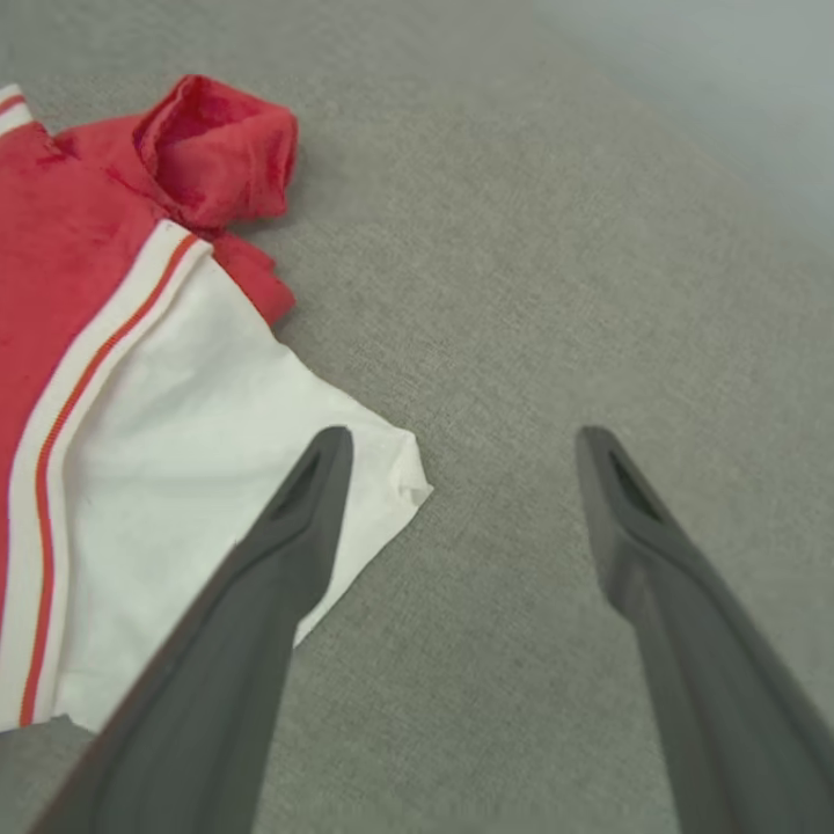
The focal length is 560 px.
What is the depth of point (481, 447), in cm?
22.6
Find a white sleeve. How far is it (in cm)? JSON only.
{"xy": [213, 407], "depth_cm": 19.0}
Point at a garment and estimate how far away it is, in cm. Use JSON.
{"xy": [23, 412], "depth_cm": 17.1}
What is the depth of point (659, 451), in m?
0.246
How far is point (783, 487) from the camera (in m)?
0.259
